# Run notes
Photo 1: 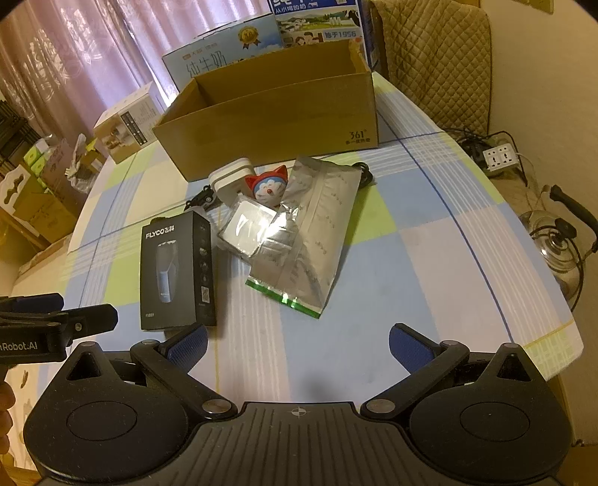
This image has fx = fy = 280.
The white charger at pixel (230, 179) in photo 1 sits 14 inches from the camera.
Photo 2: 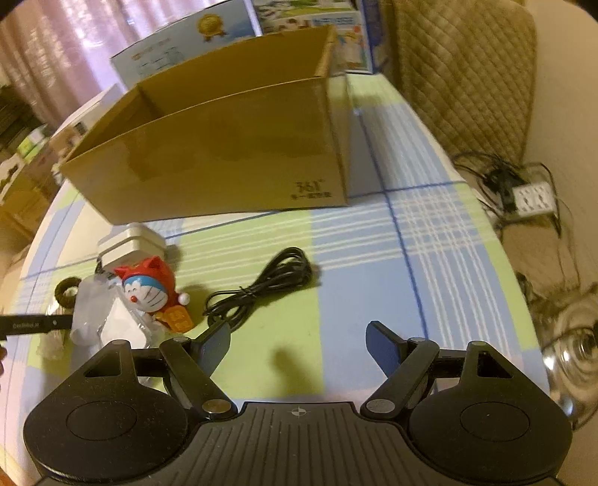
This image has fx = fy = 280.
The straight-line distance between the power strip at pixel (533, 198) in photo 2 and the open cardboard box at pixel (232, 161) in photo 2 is 26 inches.
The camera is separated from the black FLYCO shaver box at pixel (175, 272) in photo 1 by 11 inches.
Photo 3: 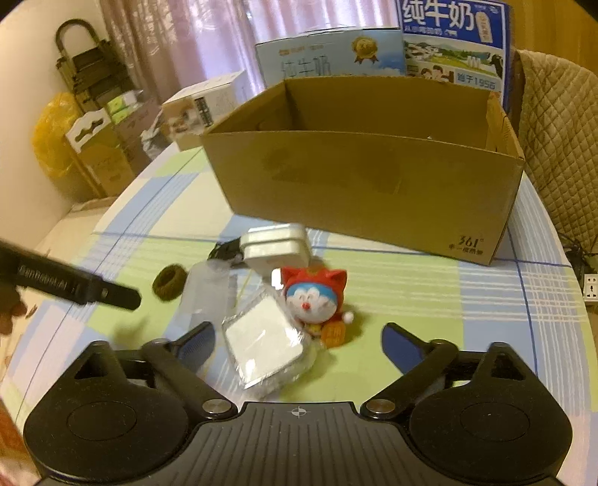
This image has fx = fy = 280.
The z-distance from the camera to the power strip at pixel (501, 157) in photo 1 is 25 inches.
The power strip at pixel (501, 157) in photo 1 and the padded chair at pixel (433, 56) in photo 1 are 14 inches apart.
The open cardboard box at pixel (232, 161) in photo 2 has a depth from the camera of 9 inches.
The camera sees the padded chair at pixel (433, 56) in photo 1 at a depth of 23 inches.
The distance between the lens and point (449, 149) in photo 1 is 14 inches.
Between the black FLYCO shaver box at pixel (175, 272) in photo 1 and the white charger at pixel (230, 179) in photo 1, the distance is 6 inches.
